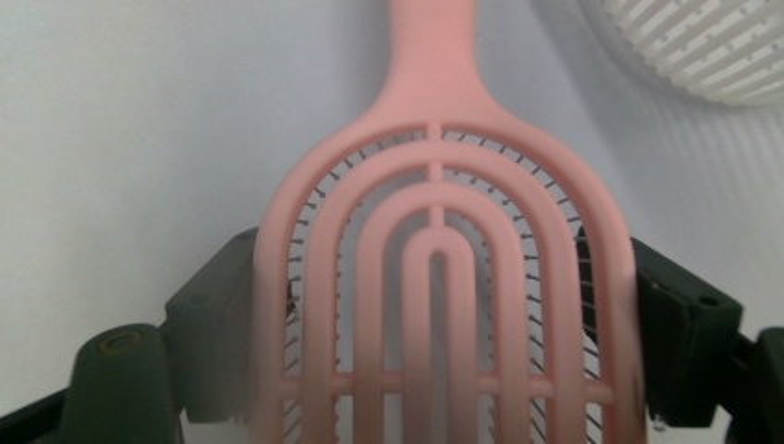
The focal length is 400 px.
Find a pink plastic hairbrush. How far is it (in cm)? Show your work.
Pixel: (439, 180)
Edges: (263, 222), (622, 222)
Span in the image = 622 − 263 = 359 px
Real span ≈ 6.7 cm
Distance from the camera = focal length × real span ÷ span in the image = 400 × 6.7 ÷ 359 = 7.5 cm
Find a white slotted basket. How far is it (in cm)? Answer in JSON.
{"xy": [709, 41], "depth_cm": 12.2}
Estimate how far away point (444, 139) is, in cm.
8.0
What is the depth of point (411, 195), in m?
0.072
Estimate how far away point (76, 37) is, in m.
0.140
